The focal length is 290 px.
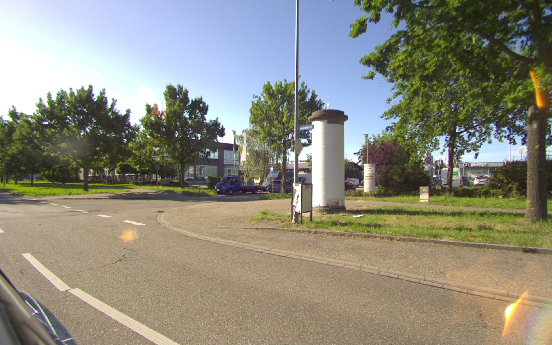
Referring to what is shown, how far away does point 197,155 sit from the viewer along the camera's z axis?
3598 cm

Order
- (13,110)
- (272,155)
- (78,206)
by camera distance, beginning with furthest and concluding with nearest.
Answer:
1. (13,110)
2. (272,155)
3. (78,206)

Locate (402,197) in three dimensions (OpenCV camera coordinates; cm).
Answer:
(824, 159, 1889)

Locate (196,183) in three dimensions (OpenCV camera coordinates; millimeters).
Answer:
(-15688, 2006, 56684)

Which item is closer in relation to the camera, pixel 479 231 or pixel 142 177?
pixel 479 231

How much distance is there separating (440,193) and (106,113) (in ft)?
104

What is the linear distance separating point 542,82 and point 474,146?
11652 millimetres

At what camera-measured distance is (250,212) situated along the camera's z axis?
12.9 meters

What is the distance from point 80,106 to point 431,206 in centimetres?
3178

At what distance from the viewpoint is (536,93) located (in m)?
7.08

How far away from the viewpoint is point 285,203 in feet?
59.2

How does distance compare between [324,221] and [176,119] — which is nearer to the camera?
[324,221]

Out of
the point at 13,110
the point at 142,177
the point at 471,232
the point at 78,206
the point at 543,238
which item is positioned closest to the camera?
the point at 543,238

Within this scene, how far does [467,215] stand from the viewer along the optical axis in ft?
31.0

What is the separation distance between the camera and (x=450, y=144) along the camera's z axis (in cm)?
1827

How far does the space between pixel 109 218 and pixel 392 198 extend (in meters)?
16.5

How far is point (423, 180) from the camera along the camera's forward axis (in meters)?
19.6

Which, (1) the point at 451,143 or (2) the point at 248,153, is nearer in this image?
(1) the point at 451,143

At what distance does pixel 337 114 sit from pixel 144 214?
10053 mm

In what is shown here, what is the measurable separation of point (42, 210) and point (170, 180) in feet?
130

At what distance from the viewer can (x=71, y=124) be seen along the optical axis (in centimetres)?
2840

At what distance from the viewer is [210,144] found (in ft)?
112

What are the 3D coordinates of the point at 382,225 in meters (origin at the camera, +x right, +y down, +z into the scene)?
(3.20, 1.53, 8.68)
